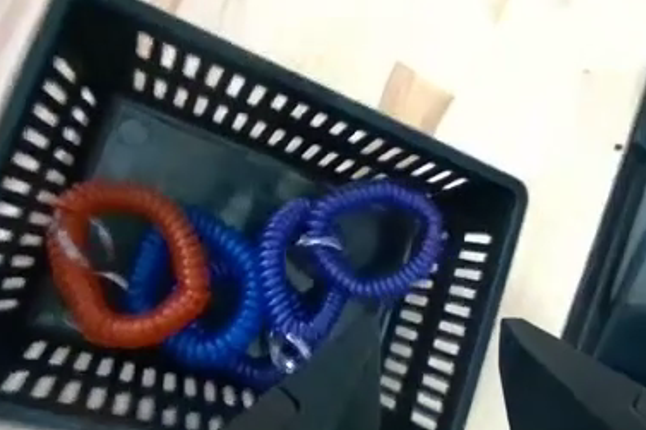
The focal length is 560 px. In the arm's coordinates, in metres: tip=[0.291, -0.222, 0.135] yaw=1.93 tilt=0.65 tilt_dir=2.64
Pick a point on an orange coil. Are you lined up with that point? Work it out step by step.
Orange coil: at (113, 329)
Going straight down, the gripper lands at: (280, 318)
Offset right in the picture ≈ -0.051 m
Offset up in the picture ≈ -0.002 m
Picture right, in the arm's axes = (cos(yaw), sin(yaw)) = (cos(1.93), sin(1.93)) = (-0.352, 0.936)
Picture up, in the arm's axes = (-sin(yaw), cos(yaw)) = (-0.936, -0.352)
Move = offset right × picture right + offset up × picture up = -0.051 × (-0.352, 0.936) + (-0.002) × (-0.936, -0.352) = (0.020, -0.047) m
Target = tip + move = (0.291, -0.222) + (0.020, -0.047) = (0.311, -0.269) m
Length of the move = √(0.020² + (-0.047)²) = 0.051 m
Lined up (within 0.02 m)? 0.051 ≥ 0.02, so no
